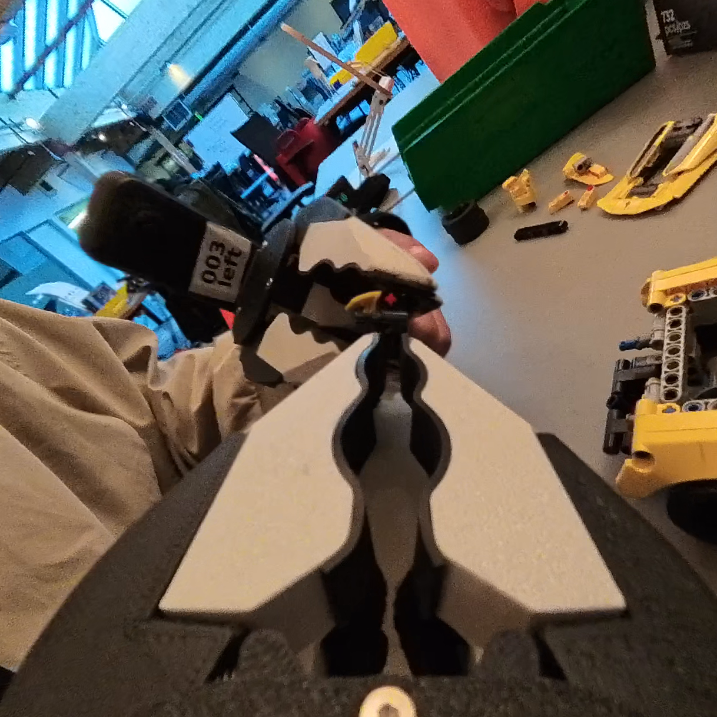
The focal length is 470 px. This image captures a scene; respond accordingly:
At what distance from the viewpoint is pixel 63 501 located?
32.4cm

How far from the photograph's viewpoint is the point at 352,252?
7.44 inches

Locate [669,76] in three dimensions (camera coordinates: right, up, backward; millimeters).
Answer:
(316, 281, -476)

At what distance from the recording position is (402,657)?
0.229 metres

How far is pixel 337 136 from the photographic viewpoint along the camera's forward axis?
3342mm

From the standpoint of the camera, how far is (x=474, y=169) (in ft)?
1.842

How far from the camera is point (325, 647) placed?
9.82 inches

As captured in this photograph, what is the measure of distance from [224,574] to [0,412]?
14.31 inches

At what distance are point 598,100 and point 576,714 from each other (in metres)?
0.626

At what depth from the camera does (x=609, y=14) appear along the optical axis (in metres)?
0.479

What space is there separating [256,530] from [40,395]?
1.189 feet

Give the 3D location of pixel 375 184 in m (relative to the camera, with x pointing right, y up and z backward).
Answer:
(0.035, 0.301, -0.862)

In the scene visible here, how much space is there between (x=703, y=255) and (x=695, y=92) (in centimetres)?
24.2

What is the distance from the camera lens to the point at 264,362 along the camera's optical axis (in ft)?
0.758

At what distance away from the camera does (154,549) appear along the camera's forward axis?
0.073 metres

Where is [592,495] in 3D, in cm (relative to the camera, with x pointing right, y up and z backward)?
(4.0, -2.4, -7.6)
